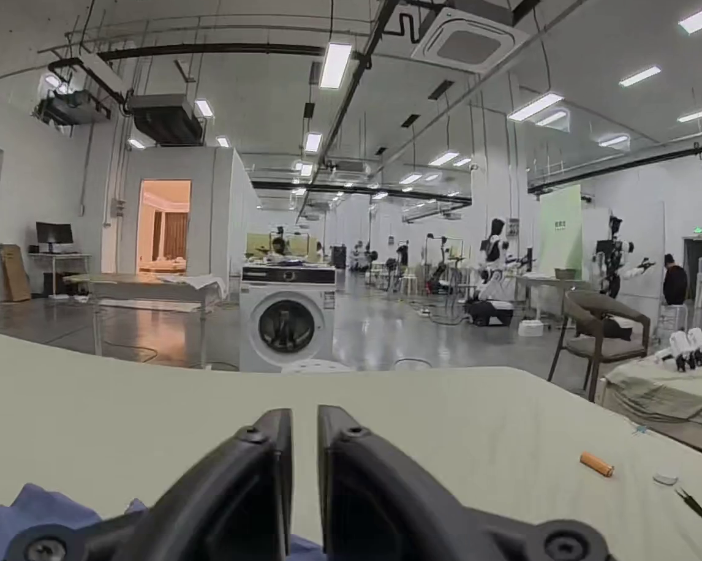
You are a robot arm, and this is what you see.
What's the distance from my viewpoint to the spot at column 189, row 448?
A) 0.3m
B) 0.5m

B

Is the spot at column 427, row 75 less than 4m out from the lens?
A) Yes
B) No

B

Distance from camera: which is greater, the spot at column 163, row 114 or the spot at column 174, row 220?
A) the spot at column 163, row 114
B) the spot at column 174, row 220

B

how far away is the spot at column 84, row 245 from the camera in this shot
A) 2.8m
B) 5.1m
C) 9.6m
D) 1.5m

B

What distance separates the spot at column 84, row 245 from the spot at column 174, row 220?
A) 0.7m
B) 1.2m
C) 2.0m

C

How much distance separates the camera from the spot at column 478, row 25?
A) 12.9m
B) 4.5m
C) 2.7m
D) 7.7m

C

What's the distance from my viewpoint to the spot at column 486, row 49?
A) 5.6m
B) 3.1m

B

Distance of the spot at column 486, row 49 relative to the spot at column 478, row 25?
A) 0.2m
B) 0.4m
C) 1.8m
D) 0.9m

B

